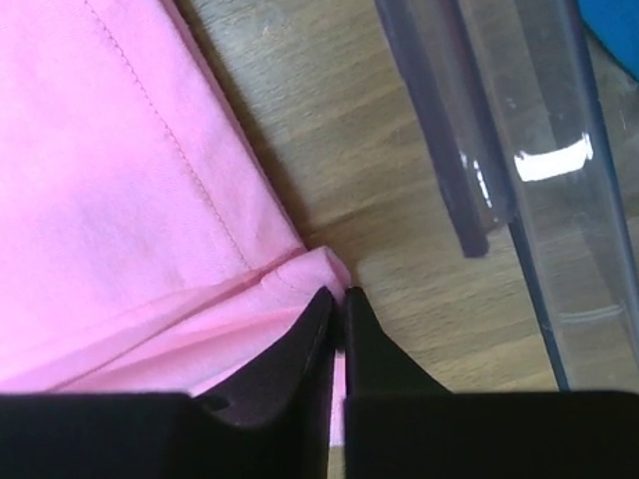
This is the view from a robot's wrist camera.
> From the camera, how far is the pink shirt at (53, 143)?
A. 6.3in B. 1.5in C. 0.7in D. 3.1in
A
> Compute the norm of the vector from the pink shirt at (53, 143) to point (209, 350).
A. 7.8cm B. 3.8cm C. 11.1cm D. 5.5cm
A
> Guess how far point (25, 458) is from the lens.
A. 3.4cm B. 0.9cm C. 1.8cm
A
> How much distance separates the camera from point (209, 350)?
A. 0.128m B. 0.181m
B
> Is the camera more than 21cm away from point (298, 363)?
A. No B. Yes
A
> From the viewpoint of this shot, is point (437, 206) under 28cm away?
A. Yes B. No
A
